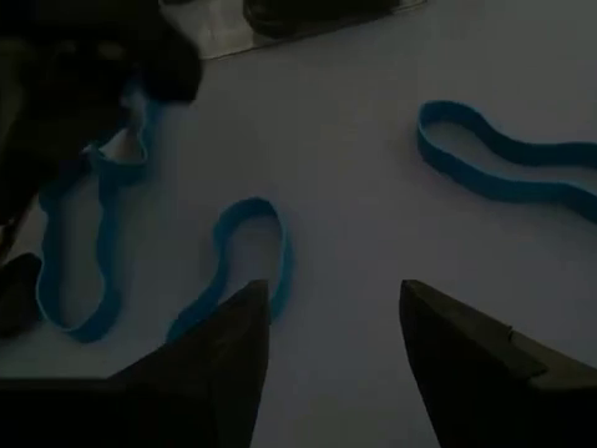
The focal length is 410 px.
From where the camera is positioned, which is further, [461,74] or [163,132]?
[163,132]

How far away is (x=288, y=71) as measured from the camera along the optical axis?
33.5 cm

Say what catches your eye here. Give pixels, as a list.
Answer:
- teal band [252,255]

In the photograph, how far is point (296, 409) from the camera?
169 mm

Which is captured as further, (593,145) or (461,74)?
(461,74)

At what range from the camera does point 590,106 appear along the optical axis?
0.235 metres

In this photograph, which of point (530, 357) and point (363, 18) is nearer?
point (530, 357)

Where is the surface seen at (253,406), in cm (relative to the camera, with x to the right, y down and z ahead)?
(-0.9, 3.8, 8.5)

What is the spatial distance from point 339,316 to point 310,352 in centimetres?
2.2

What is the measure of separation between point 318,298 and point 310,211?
0.057 metres

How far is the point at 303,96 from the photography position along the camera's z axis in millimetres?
307

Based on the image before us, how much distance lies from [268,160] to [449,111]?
0.118 meters

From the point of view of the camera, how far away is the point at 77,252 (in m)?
0.255

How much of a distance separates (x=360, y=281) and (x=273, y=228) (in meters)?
0.062

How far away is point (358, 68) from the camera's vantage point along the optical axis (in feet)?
1.029

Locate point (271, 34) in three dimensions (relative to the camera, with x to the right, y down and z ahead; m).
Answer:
(-0.025, -0.170, 0.364)

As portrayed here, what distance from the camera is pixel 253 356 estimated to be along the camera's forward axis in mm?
81

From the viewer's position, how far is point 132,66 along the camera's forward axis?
0.191 meters
